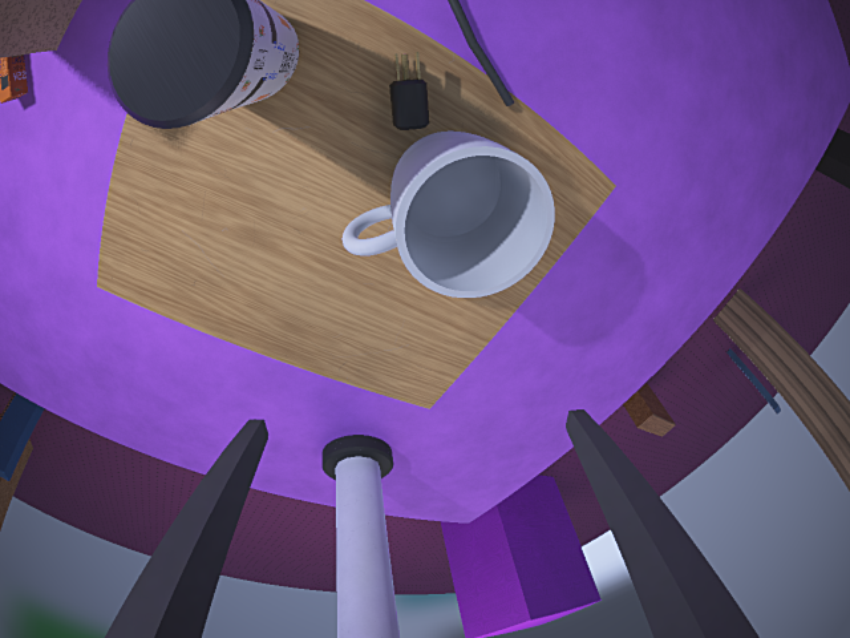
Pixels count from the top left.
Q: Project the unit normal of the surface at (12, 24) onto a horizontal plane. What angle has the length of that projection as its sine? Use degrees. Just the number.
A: 90
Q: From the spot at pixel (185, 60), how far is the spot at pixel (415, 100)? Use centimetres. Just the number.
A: 14.0
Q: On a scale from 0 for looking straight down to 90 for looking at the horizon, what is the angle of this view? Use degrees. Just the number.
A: 38
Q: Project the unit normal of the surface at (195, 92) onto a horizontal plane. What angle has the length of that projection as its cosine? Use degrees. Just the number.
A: 90
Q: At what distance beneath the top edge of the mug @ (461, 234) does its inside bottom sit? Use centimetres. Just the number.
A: 7.3
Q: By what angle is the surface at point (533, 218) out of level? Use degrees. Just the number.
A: 89
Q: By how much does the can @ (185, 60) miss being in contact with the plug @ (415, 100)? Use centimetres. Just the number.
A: 6.1
